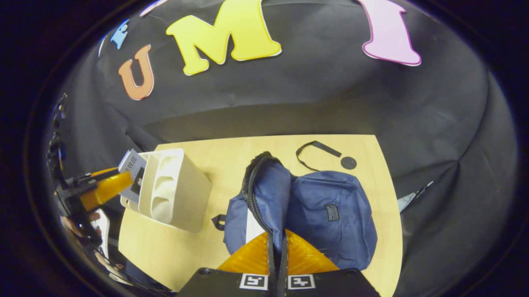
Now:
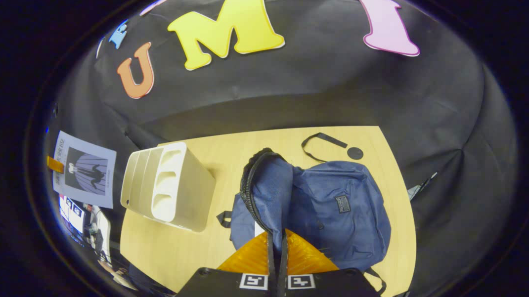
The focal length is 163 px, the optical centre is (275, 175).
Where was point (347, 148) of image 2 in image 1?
[341, 158]
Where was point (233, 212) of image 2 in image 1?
[227, 216]
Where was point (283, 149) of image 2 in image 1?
[280, 155]
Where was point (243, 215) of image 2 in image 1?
[237, 219]
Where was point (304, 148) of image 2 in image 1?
[298, 156]
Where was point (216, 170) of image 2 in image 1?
[212, 174]
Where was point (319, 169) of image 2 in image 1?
[312, 177]
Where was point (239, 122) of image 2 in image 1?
[236, 128]
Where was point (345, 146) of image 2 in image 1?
[339, 155]
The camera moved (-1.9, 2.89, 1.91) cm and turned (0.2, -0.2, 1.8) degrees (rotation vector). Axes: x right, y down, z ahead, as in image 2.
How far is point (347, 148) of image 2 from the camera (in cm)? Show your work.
Match in image 1: (341, 158)
Lens distortion: too large to triangulate
Depth by eye ≈ 51.7 cm
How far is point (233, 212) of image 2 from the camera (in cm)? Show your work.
Match in image 1: (227, 216)
Lens distortion: too large to triangulate
Depth by eye ≈ 42.1 cm
